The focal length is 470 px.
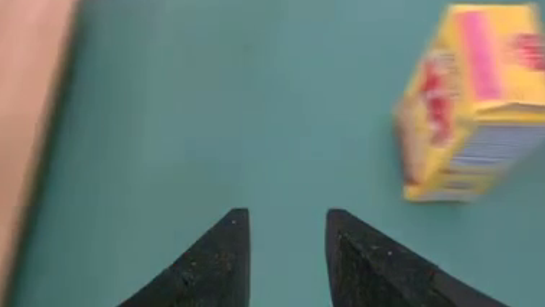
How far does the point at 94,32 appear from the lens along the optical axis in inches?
15.55

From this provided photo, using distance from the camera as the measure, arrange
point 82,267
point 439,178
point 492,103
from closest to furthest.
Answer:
point 492,103
point 439,178
point 82,267

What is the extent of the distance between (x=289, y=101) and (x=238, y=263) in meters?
0.295

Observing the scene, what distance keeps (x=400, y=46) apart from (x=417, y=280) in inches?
13.59

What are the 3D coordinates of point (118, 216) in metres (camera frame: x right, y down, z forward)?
(-0.110, 0.045, 0.329)

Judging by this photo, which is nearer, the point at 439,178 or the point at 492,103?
the point at 492,103

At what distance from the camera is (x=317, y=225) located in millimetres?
328

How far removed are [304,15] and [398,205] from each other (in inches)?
7.10

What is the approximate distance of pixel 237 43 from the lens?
1.280 ft

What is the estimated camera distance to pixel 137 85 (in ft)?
1.224

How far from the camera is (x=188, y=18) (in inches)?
15.81

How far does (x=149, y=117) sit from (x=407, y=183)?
7.83 inches

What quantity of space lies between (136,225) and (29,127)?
99 millimetres

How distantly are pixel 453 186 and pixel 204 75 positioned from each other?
20.4cm

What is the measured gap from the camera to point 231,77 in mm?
377

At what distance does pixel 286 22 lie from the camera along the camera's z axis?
399mm

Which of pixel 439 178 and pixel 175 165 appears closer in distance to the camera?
pixel 439 178

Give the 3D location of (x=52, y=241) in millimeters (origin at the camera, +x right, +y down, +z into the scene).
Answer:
(-155, 62, 321)

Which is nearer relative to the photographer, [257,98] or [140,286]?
[140,286]

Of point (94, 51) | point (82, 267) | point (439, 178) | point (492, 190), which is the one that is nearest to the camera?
point (439, 178)

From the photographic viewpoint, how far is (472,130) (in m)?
0.235

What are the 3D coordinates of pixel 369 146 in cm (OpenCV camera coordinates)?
(7.2, -0.5, 35.3)

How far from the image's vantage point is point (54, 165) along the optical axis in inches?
13.56
